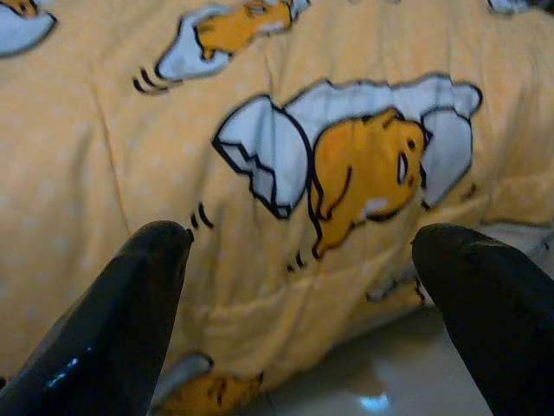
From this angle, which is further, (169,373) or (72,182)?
(169,373)

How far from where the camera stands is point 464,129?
0.40m

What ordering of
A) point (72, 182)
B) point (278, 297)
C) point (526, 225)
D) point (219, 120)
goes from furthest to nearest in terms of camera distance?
point (526, 225) > point (278, 297) > point (219, 120) > point (72, 182)

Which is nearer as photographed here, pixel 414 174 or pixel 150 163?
pixel 150 163

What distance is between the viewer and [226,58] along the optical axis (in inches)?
14.63

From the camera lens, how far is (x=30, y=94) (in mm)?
315

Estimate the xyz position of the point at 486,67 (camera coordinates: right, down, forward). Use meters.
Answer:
(0.254, -0.167, 0.422)

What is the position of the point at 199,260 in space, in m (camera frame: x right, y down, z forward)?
(-0.068, 0.049, 0.315)

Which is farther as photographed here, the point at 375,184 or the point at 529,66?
the point at 529,66

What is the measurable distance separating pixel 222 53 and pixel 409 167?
0.772 ft

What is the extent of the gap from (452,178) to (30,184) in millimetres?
415

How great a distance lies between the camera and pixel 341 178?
352 millimetres

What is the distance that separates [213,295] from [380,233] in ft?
0.62

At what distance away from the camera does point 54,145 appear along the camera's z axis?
0.28m

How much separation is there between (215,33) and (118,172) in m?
0.22

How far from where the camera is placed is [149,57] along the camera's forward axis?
14.29 inches

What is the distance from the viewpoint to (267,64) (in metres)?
0.37

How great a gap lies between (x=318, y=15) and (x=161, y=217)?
1.121 feet

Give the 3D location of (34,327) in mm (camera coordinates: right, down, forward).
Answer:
(-189, 95, 276)

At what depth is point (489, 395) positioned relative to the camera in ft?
0.24

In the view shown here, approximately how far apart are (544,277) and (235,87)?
32.0 cm

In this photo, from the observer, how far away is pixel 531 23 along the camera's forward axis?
487mm

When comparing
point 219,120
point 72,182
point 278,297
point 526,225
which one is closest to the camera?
point 72,182
